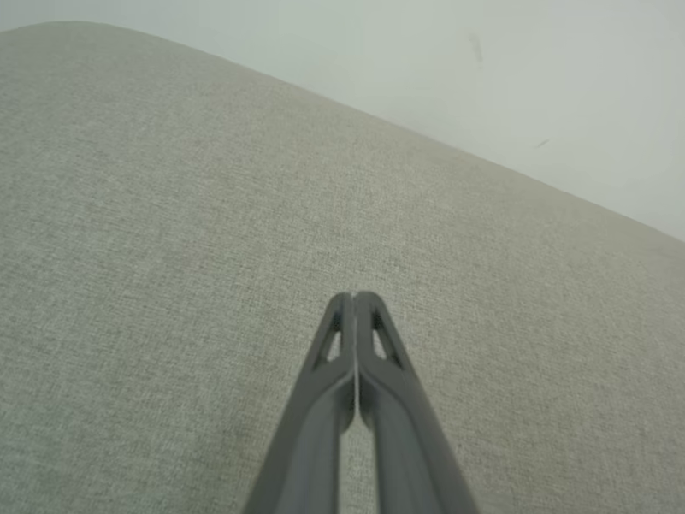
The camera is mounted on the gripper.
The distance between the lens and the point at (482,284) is 10.0 inches.
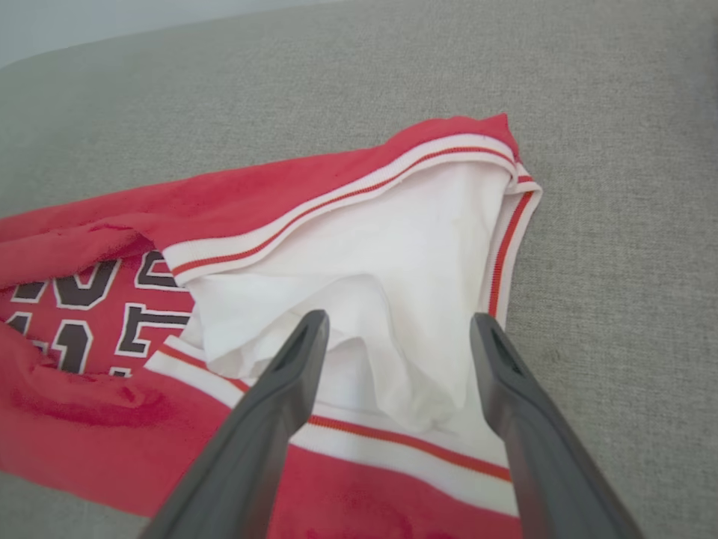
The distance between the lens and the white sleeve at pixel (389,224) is 6.2 inches.
